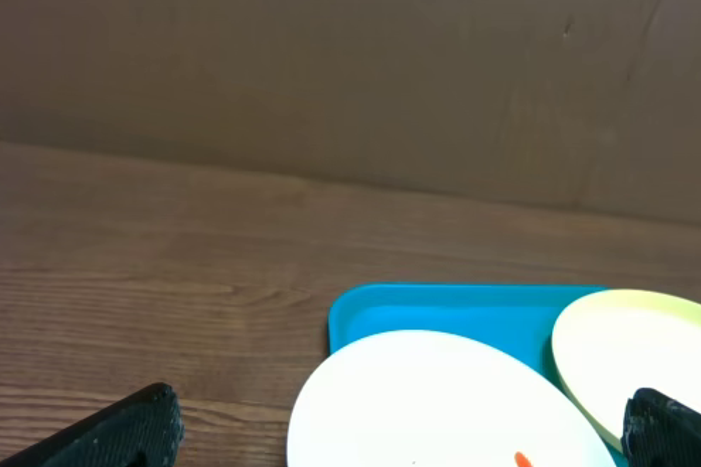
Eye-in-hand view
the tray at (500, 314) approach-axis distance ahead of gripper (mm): 264
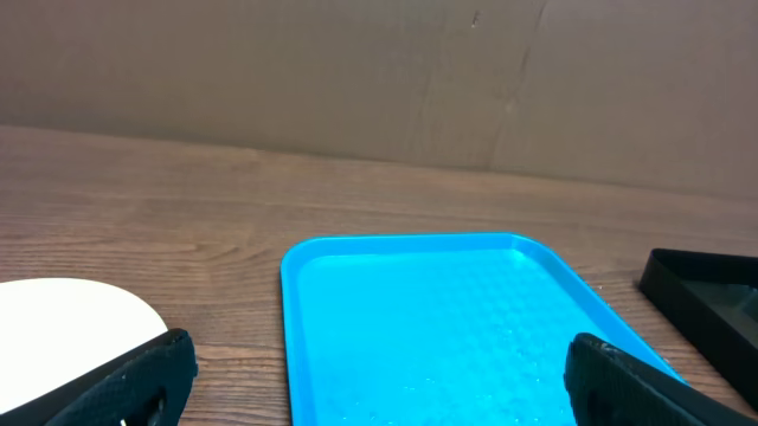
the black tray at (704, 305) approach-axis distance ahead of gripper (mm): 209
